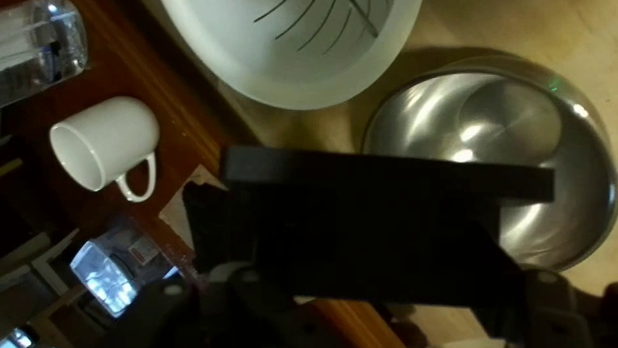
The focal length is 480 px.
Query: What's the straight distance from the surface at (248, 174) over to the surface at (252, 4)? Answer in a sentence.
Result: The distance of the surface at (248, 174) from the surface at (252, 4) is about 39.6 centimeters.
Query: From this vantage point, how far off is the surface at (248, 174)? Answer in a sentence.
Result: Relative to the camera, the surface at (248, 174) sits at a depth of 13.8 centimeters.
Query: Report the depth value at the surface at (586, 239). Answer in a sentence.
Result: The photo places the surface at (586, 239) at a depth of 41.8 centimeters.
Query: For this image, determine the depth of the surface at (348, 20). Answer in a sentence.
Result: The surface at (348, 20) is at a depth of 47.2 centimeters.
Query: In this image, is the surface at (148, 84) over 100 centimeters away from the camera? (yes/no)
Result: No
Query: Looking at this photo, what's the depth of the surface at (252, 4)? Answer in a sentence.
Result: The photo places the surface at (252, 4) at a depth of 49.3 centimeters.
